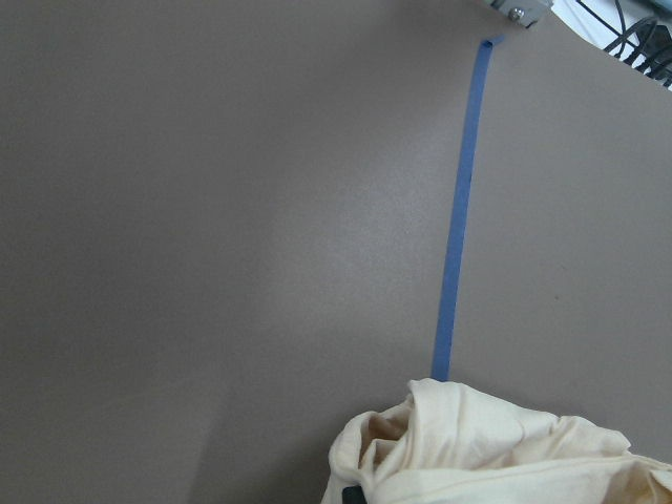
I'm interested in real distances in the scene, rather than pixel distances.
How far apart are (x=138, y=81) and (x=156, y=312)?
11.3 cm

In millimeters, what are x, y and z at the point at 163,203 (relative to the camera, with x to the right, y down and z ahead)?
(-78, -23, 219)

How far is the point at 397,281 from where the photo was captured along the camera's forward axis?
0.837 ft

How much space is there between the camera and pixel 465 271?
0.276 meters

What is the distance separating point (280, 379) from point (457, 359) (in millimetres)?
96

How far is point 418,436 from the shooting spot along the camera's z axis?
197 millimetres

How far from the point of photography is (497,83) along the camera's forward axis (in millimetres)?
340

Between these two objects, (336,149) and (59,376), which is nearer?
(59,376)

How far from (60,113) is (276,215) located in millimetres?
105

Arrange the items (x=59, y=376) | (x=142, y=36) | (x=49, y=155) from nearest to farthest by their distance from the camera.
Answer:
(x=59, y=376) → (x=49, y=155) → (x=142, y=36)

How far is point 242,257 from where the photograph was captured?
0.226m

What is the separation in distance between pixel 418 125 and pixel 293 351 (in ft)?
0.527

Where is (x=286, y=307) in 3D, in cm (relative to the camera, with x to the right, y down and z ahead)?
(-2.3, 2.4, 22.6)

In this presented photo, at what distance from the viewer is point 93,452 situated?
7.02 inches

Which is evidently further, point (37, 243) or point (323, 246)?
point (323, 246)

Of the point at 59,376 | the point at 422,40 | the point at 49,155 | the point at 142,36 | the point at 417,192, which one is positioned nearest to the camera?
the point at 59,376

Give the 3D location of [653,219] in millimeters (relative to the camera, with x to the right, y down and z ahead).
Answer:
(237, -26, 364)

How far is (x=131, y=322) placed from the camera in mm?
198

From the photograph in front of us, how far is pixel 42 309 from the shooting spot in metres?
0.187

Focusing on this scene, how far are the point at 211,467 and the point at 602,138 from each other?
35.3 centimetres

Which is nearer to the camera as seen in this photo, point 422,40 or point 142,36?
point 142,36

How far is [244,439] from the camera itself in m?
0.199

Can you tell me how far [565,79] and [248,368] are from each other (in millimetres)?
327
